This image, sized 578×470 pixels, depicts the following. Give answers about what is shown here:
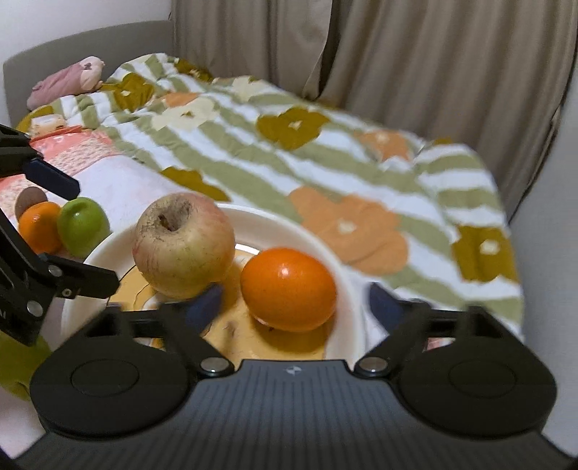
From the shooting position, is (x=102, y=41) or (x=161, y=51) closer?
(x=102, y=41)

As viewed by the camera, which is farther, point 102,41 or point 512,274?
point 102,41

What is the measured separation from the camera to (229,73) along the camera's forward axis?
53.71 inches

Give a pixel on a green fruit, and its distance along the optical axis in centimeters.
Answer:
(83, 226), 17.0 centimeters

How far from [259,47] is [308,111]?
22.46 inches

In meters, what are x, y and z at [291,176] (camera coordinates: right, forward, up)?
(-0.001, 0.657, 0.112)

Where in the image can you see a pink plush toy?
(69, 80)

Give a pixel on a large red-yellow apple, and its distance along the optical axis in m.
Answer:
[182, 244], 0.144 m

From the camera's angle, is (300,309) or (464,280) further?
(464,280)

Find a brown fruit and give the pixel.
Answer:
(31, 199)

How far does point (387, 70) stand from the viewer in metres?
0.96

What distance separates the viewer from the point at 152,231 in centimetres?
14.9

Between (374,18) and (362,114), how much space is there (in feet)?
1.50

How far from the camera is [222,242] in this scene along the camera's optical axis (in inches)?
6.24

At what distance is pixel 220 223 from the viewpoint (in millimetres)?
162

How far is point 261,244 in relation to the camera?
0.22m

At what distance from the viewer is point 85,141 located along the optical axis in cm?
34.7

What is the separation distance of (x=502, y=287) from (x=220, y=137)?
82.8 centimetres

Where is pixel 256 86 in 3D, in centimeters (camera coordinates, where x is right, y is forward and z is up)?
(-16.3, 112.7, 62.3)

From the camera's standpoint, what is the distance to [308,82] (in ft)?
3.38

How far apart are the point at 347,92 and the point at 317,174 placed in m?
0.66
